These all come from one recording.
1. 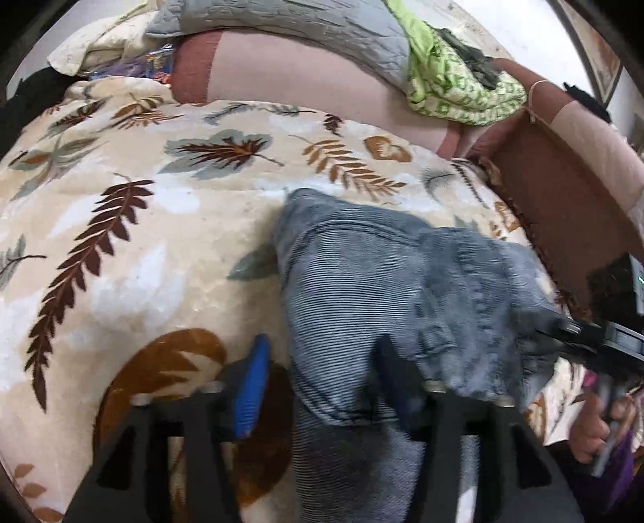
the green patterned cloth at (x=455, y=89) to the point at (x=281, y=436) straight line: 64.6 cm
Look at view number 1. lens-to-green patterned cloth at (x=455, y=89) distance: 36.5 cm
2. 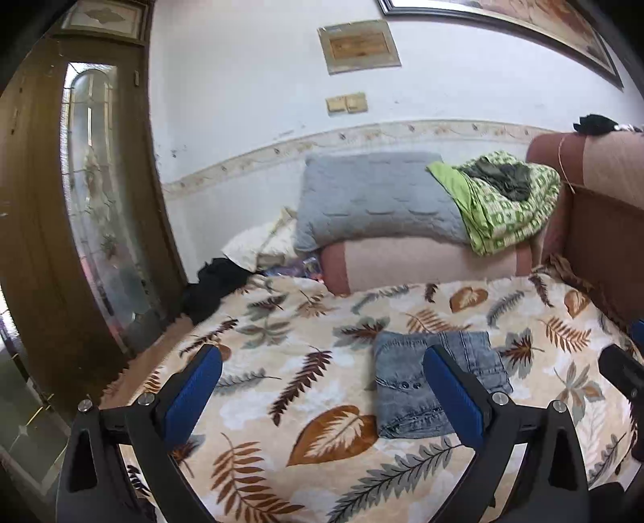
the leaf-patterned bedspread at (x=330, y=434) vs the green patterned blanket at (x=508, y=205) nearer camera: the leaf-patterned bedspread
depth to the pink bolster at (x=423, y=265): 77.7 cm
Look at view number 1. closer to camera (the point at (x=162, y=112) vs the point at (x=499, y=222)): the point at (x=162, y=112)
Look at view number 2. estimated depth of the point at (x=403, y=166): 81.7 cm
